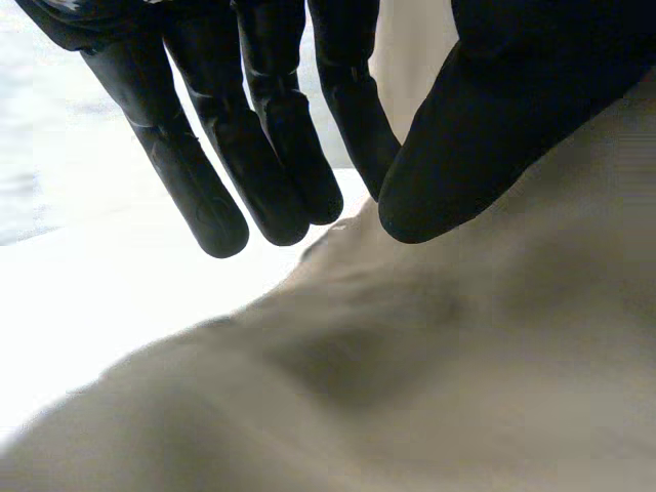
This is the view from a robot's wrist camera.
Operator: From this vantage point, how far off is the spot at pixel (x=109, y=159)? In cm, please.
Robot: 61.9
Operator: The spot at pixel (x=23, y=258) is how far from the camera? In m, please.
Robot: 0.437
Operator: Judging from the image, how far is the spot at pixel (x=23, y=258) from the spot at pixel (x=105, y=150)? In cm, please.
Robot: 23.8
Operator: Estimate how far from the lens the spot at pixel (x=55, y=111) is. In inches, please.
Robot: 21.5
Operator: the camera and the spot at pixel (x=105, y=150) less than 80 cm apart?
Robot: yes
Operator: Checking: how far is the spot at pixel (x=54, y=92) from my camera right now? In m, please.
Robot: 0.544
